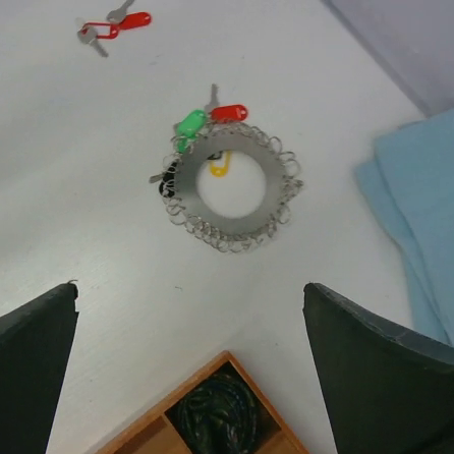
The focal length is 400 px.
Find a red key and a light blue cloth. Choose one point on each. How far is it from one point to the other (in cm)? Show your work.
Red key: at (230, 112), depth: about 50.5 cm
Light blue cloth: at (430, 185), depth: about 46.6 cm
Difference across the image: about 25.3 cm
Depth difference = 50.5 - 46.6 = 3.9 cm
Distance = sqrt(difference across the image^2 + depth difference^2) = sqrt(25.3^2 + 3.9^2) = 25.6 cm
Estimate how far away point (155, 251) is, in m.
0.462
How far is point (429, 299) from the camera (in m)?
0.439
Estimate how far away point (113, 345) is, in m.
0.435
